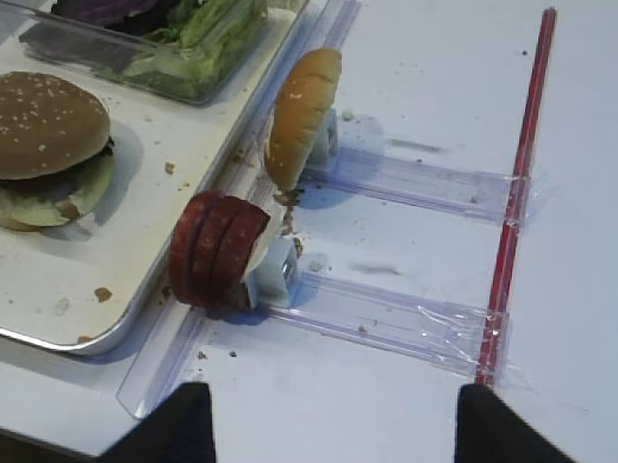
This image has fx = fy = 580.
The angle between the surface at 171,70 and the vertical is 1°.
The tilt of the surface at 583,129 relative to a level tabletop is 0°.
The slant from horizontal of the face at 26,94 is 12°.
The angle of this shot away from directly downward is 38°.
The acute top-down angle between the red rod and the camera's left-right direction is 72°.
